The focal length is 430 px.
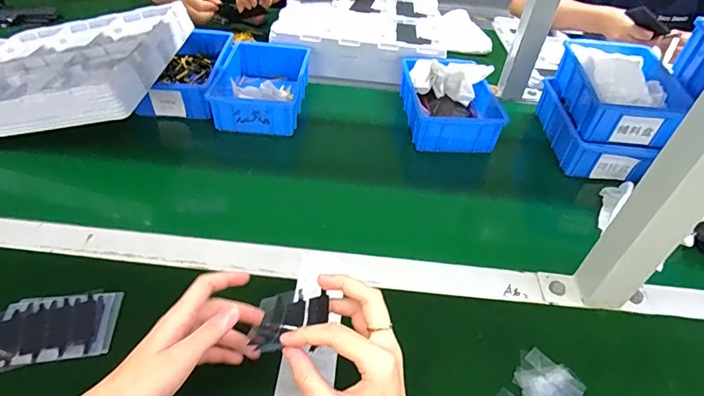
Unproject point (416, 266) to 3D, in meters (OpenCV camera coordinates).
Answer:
(0.071, 0.076, 0.481)

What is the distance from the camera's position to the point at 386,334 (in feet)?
1.000

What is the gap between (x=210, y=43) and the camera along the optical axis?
77.5 centimetres

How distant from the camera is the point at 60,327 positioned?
1.313 ft

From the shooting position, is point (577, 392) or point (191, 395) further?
point (577, 392)

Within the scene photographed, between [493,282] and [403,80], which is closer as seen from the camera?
[493,282]

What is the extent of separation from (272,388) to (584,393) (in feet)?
0.916

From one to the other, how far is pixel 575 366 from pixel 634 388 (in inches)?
2.04

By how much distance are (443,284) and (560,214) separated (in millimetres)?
321

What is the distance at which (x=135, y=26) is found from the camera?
2.337 feet

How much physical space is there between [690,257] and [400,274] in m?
0.396

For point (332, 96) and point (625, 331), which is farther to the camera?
point (332, 96)

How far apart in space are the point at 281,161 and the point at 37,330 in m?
0.380

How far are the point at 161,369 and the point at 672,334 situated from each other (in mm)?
483

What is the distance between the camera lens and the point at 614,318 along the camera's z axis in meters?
0.450

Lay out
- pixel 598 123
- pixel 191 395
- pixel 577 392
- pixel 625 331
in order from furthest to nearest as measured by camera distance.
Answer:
pixel 598 123 > pixel 625 331 > pixel 577 392 > pixel 191 395

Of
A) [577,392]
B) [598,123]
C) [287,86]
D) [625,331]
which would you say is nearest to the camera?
[577,392]

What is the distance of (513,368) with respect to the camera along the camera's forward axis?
1.317 feet

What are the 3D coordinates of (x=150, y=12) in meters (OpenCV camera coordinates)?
(-0.341, -0.313, 0.714)

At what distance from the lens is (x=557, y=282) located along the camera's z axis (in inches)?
18.67

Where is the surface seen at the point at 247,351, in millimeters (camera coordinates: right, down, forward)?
(-90, 131, 363)

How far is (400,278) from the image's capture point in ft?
1.520

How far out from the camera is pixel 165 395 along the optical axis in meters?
0.297
